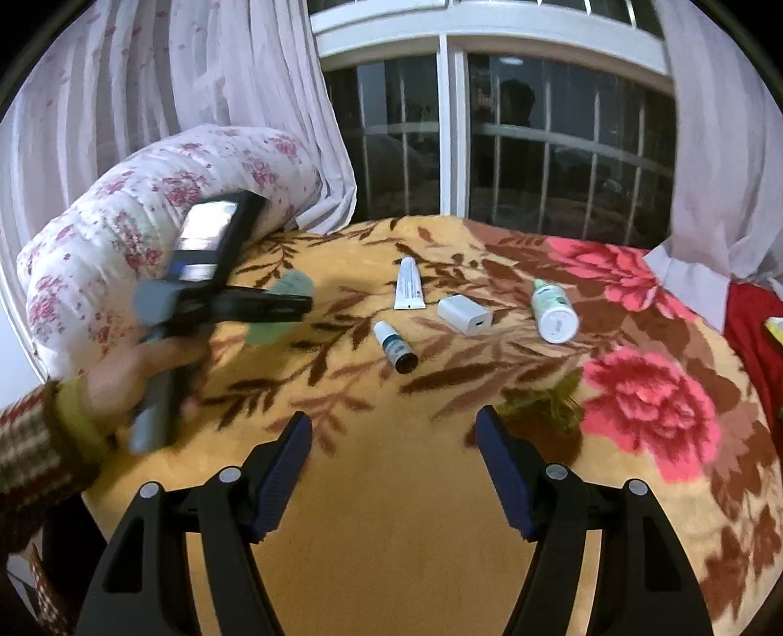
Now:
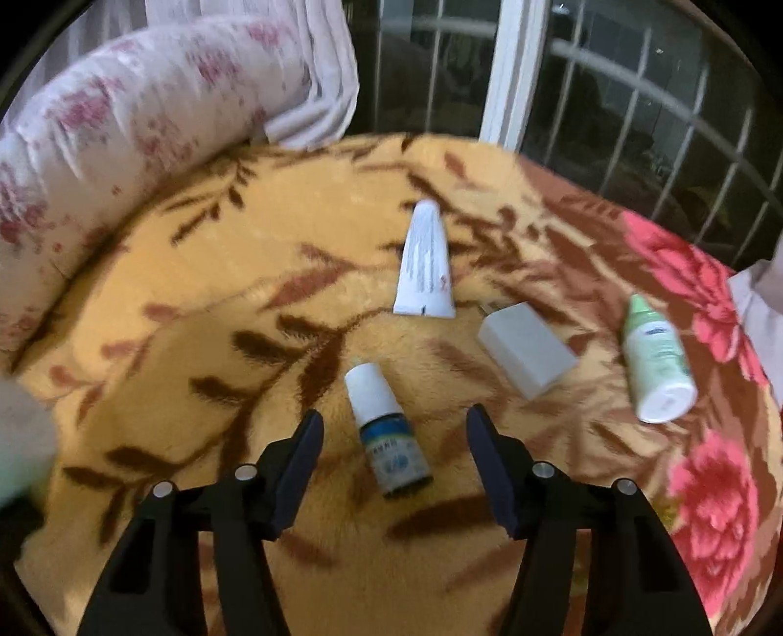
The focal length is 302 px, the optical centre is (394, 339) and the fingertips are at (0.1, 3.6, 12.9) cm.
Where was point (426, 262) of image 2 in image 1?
[408, 285]
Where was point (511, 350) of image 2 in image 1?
[452, 312]
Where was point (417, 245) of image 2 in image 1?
[403, 278]
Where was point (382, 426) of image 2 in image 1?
[391, 338]
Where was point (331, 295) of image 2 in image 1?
[361, 305]
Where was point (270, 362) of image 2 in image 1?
[335, 331]
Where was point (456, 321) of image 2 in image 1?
[427, 309]
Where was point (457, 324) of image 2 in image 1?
[427, 310]
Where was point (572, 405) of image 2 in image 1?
[495, 336]
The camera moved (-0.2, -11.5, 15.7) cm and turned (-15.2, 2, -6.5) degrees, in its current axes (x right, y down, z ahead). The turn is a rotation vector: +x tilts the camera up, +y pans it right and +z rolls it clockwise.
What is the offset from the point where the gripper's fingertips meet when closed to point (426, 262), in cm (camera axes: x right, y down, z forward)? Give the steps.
Same point in image 1: (408, 285)
Lens distortion: small
Corrected for the turn = (408, 285) rotated by (15.2, -2, 6.5) degrees = (410, 198)
Shift in y = 198 − 262 = -64 px
Pixels from centre = 198 − 339 = -141 px
Depth = (focal length × move down − pixels from centre × move ahead) ÷ shift = (302 × (-11.5) − (-141) × 15.7) ÷ (-64) = (-3473 − (-2213.7)) ÷ (-64) = -1259.3 ÷ (-64) = 19.7 cm
Right of the camera ≈ 2.1 cm
Down from the camera ≈ -5.2 cm
Offset = (right, down, depth) − fingertips = (2.1, -5.2, 19.7) − (0.1, 3.6, 12.9) = (2.0, -8.8, 6.8) cm
Between the fingers? no
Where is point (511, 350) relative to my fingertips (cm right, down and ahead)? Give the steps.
Same point in image 1: (452, 312)
Lens distortion: small
Corrected for the turn = (452, 312) rotated by (15.2, -2, 6.5) degrees = (452, 235)
Shift in y = 235 − 350 = -115 px
Pixels from centre = 235 − 339 = -104 px
Depth = (focal length × move down − pixels from centre × move ahead) ÷ shift = (302 × (-11.5) − (-104) × 15.7) ÷ (-115) = (-3473 − (-1632.8)) ÷ (-115) = -1840.2 ÷ (-115) = 16.0 cm
Right of the camera ≈ 6.5 cm
Down from the camera ≈ 0.6 cm
Offset = (right, down, depth) − fingertips = (6.5, 0.6, 16.0) − (0.1, 3.6, 12.9) = (6.4, -3.0, 3.1) cm
Between the fingers? no
